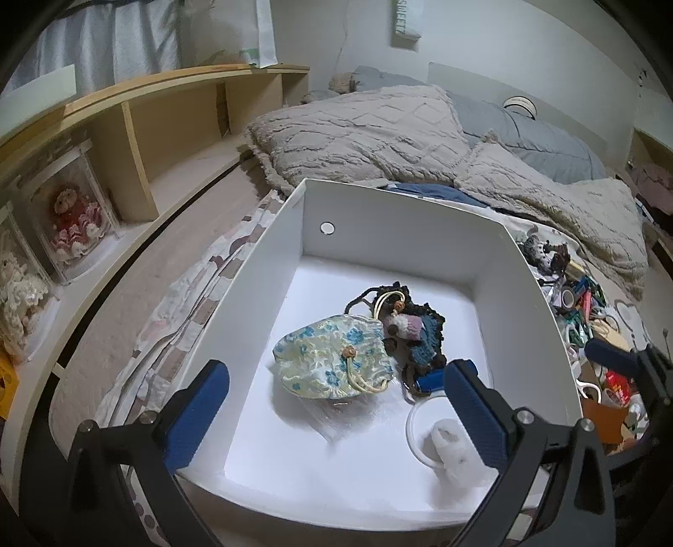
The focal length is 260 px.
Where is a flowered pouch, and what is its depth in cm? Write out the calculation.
Location: (335, 357)
Edges: (279, 373), (384, 347)
Apparent size = √((384 - 279)² + (373 - 347)²) = 108 px
True size ≈ 9.0 cm
Depth = focal length · true size / apparent size = 260 · 9.0 / 108 = 21.7 cm
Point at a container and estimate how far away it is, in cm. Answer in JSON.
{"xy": [337, 240], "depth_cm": 32.6}
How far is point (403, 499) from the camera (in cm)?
15.3
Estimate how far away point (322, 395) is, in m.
0.180
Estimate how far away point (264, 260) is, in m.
0.205
